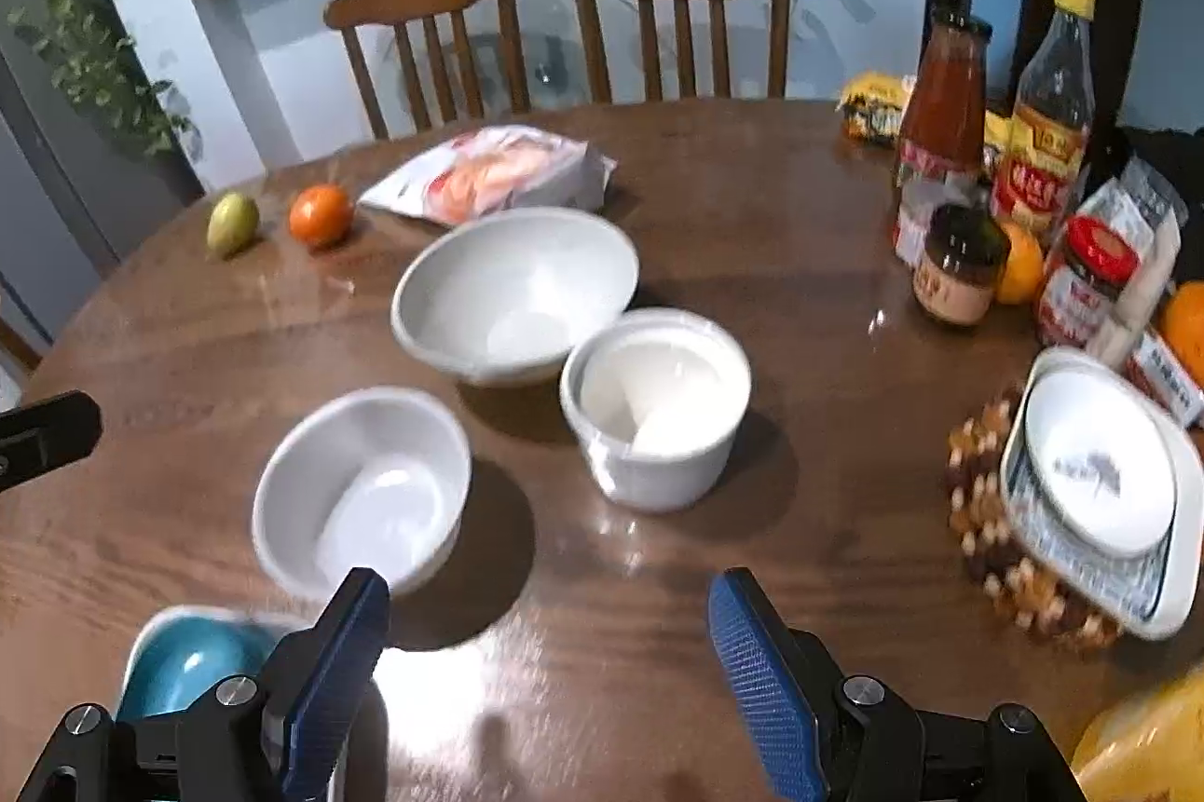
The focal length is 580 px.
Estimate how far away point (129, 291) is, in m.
0.535
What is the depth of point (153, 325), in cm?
47.1
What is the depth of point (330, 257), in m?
0.467
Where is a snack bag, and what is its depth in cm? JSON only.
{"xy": [492, 169], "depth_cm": 40.1}
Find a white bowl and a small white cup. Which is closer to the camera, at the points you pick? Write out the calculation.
White bowl: at (492, 307), depth: about 36.1 cm
Small white cup: at (652, 391), depth: about 28.7 cm
Compare the depths: 28.7 < 36.1
Closer to the camera: small white cup
